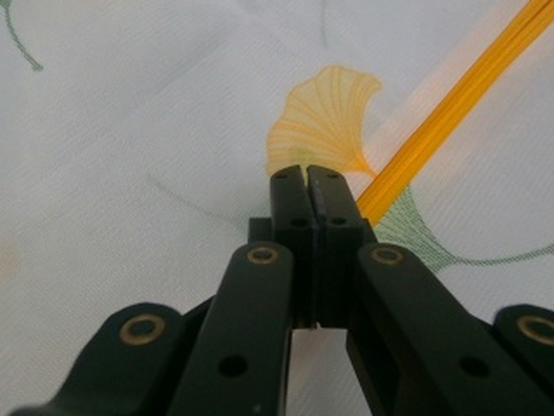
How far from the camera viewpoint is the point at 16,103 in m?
0.113

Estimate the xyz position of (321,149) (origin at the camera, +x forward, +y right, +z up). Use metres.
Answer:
(0.115, 0.014, 0.018)

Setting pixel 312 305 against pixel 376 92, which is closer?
pixel 312 305

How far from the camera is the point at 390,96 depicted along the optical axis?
0.398 ft

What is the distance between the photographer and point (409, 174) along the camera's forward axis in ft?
0.377

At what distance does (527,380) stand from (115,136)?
0.368 ft

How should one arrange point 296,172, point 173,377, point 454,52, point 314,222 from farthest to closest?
point 454,52
point 296,172
point 314,222
point 173,377

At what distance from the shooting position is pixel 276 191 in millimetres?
91

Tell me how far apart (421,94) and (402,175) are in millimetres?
30

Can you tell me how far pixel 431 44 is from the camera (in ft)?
0.418

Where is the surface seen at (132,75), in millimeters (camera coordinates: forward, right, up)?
(117, -45, 42)

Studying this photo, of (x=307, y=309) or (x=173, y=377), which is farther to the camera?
(x=307, y=309)

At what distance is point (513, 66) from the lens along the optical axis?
0.127m

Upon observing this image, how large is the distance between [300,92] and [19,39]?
91mm

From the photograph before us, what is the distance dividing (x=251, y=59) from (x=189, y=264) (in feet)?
0.223

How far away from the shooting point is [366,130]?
11.8 centimetres

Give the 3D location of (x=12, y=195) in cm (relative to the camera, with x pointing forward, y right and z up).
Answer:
(10.6, -7.6, 0.4)

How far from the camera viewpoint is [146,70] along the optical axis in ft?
0.387

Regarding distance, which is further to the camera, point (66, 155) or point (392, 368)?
point (66, 155)

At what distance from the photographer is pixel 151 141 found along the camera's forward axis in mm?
113

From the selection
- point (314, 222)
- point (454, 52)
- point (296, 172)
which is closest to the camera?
point (314, 222)

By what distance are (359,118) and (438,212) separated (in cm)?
3.8
